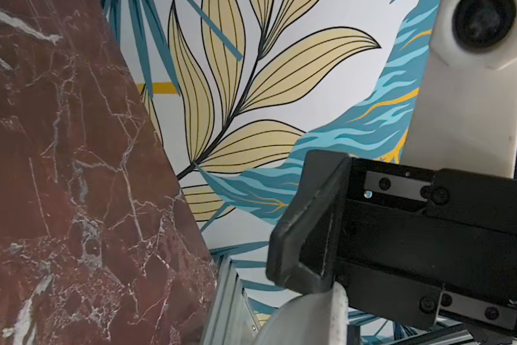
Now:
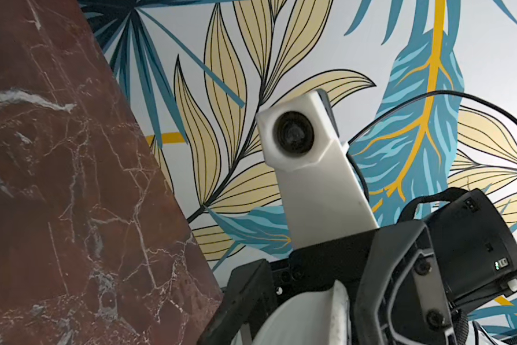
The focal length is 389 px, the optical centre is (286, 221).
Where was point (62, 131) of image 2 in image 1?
[46, 63]
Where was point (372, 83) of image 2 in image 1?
[377, 45]
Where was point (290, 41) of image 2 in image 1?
out of view
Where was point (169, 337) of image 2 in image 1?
[155, 292]
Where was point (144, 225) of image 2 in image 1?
[132, 175]
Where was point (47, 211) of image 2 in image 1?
[28, 146]
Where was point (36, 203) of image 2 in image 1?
[16, 135]
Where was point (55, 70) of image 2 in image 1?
out of view
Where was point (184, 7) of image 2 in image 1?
out of view
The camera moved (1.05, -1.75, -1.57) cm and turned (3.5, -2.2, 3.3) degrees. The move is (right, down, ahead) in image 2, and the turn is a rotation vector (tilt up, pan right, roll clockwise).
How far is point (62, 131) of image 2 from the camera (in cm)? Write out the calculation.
Match in image 1: (46, 63)
Lens distortion: small, but non-square pixels can throw off triangulation
Depth: about 38.7 cm
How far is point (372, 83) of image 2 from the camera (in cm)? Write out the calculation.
Match in image 1: (377, 45)
Lens distortion: small, but non-square pixels can throw off triangulation
Depth: about 58.4 cm
